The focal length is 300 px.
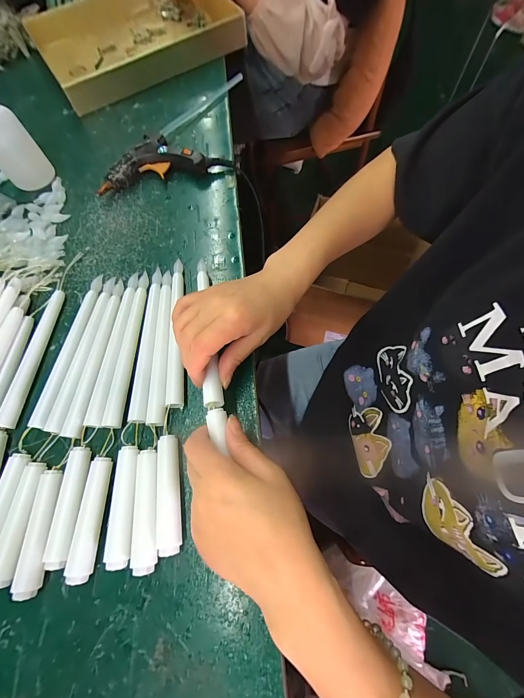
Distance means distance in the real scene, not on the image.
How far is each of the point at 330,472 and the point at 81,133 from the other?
63.3cm

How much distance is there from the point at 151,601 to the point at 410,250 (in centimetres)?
38.8

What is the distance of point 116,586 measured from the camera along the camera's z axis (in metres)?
0.234

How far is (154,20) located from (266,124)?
41.6 cm

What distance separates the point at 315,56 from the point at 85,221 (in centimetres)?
60.5

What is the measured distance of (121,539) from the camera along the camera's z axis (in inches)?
9.13

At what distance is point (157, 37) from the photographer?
0.528 m

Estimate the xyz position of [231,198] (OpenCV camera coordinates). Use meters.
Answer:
(-0.039, -0.193, 0.386)

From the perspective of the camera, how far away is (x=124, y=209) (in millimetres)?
387

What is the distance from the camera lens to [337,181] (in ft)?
5.310

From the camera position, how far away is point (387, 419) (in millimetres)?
363

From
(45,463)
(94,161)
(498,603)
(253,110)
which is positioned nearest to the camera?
(498,603)

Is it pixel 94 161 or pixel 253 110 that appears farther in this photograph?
pixel 253 110

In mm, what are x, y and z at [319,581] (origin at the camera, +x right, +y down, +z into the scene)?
(33, 133, 171)

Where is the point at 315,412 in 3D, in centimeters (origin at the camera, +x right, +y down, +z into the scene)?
(8.3, 9.9, 46.7)

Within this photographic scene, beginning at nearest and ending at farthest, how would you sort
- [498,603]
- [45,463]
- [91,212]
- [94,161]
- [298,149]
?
[498,603] < [45,463] < [91,212] < [94,161] < [298,149]

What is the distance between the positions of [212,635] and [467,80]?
2.577 meters

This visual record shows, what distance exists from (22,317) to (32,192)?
20.4cm

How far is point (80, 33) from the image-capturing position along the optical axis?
517 millimetres

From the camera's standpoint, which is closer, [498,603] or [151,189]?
[498,603]

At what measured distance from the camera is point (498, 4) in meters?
1.277

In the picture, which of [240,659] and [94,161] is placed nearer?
[240,659]

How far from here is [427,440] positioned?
0.922 ft
